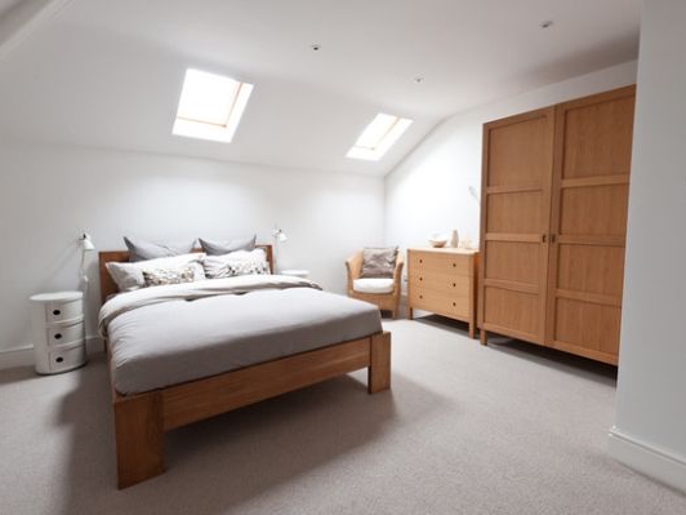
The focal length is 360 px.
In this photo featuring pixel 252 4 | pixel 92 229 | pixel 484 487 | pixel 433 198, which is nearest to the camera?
pixel 484 487

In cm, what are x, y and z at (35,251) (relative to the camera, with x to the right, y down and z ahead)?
(-255, -5, 313)

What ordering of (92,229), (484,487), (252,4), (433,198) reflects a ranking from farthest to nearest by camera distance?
(433,198) → (92,229) → (252,4) → (484,487)

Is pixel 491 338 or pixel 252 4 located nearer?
pixel 252 4

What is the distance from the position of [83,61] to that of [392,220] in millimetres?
3653

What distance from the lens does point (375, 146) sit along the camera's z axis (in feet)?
16.0

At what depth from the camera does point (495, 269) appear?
313 centimetres

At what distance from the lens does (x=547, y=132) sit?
268cm

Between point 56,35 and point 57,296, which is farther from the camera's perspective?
point 57,296

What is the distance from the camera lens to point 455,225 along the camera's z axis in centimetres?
415

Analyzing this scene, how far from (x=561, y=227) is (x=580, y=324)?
0.72 metres

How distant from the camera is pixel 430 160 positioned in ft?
14.7

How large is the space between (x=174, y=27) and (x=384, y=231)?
3.53 meters

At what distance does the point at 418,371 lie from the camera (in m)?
2.75

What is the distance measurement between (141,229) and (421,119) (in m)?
3.21

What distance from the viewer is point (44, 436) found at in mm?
2028

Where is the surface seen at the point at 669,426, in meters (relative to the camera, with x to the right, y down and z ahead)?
(1.44, 0.74, 1.54)

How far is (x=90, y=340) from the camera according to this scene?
3366mm

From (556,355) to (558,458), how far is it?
155cm

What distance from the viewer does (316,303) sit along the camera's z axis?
244 cm

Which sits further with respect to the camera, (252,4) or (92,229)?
(92,229)

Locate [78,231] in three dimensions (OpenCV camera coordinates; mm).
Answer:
(-2312, -226, 3286)

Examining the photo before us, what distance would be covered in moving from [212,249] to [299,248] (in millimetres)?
1158
